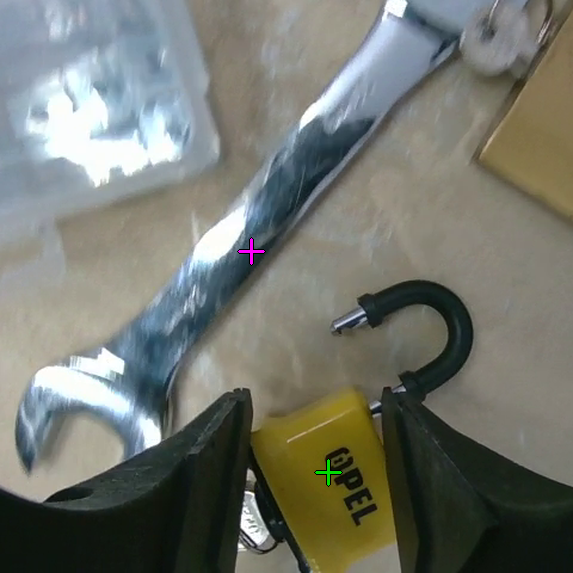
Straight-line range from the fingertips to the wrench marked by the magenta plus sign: 54 mm.
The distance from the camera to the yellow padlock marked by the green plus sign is 139 mm.
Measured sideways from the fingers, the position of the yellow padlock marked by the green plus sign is 3 mm right.
